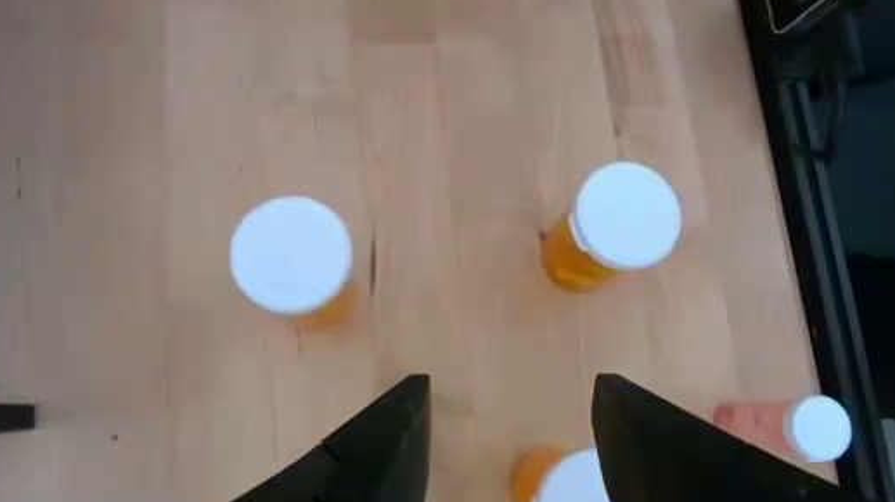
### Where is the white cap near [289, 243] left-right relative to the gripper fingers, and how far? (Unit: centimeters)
Left: 7.0 centimeters.

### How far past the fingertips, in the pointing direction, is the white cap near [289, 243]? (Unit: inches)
~4.0 inches.

